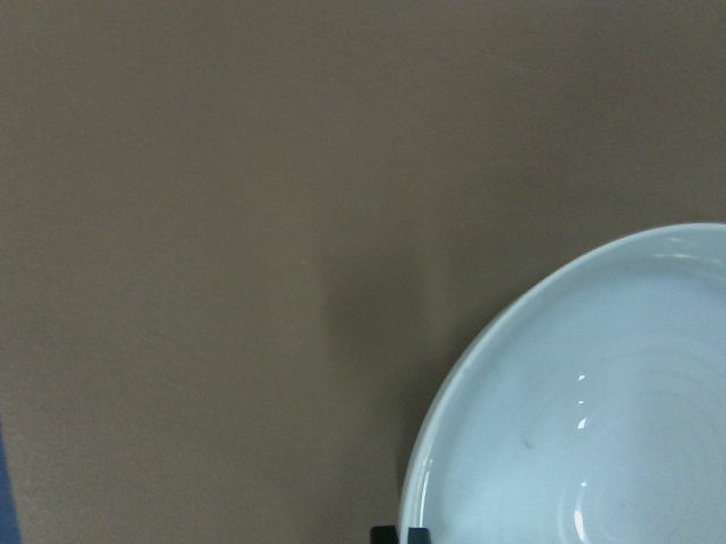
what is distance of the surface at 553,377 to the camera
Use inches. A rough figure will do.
About 7in
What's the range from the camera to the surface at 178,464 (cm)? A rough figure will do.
About 16cm
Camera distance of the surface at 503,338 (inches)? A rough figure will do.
About 7in
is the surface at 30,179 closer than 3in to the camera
No
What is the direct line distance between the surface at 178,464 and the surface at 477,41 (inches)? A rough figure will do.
About 6in
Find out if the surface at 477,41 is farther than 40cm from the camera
No
